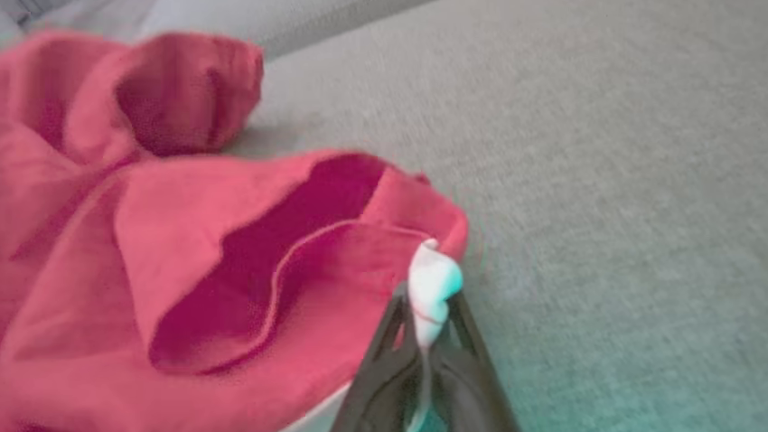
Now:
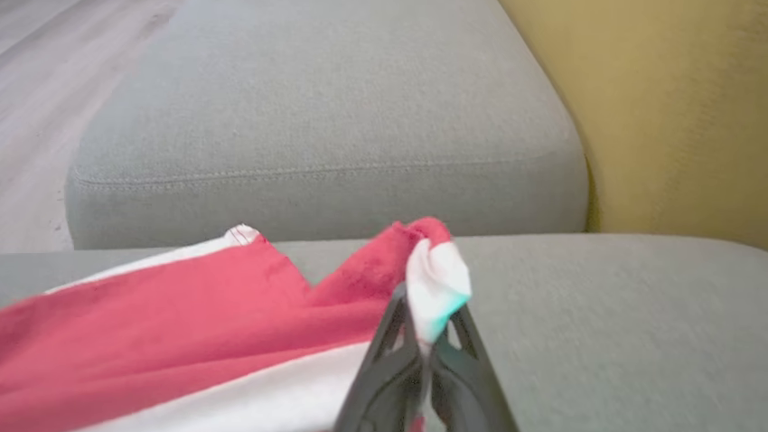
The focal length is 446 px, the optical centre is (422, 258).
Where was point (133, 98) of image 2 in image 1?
[154, 26]
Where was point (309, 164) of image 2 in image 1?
[320, 10]
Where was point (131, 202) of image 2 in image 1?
hidden
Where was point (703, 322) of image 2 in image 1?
out of view
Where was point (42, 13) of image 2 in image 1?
hidden
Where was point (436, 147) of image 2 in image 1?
out of view
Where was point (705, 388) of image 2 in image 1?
out of view
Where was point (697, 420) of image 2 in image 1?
out of view
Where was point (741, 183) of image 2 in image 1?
out of view
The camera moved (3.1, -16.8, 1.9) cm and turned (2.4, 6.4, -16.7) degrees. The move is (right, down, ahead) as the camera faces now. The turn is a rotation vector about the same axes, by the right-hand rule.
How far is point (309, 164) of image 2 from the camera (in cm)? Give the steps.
In image 1: (320, 10)
Lens distortion: small
Corrected for the turn = (320, 10) rotated by (-2.4, -6.4, 16.7) degrees = (344, 3)
Disparity in y = 3 - 164 = -161 px
Pixels from centre = 3 - 258 = -255 px
Depth = (focal length * move down - pixels from centre * move ahead) / disparity = (446 * (-16.8) - (-255) * 1.9) / (-161) = (-7492.8 - (-484.5)) / (-161) = -7008.3 / (-161) = 43.5 cm
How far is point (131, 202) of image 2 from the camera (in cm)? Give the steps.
In image 1: hidden, so can't triangulate
Depth by eye: about 42.0 cm
